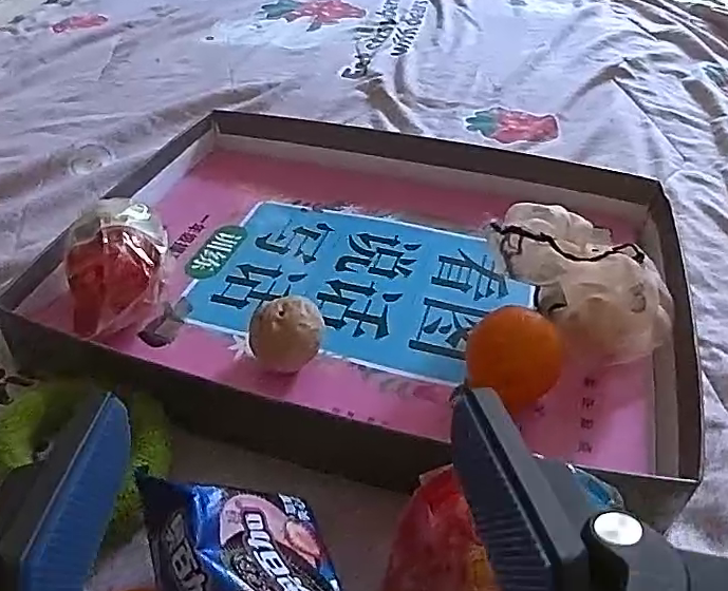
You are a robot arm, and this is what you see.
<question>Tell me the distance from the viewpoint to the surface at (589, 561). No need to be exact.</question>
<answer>Its depth is about 8 centimetres.</answer>
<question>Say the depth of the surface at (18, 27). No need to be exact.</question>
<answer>About 63 centimetres from the camera.</answer>
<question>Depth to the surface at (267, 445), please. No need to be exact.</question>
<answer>Estimated at 25 centimetres.</answer>
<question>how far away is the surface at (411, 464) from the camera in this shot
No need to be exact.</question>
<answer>It's 23 centimetres away.</answer>
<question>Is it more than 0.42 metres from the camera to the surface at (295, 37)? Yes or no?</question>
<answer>yes</answer>
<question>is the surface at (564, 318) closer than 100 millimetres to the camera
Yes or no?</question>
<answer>no</answer>
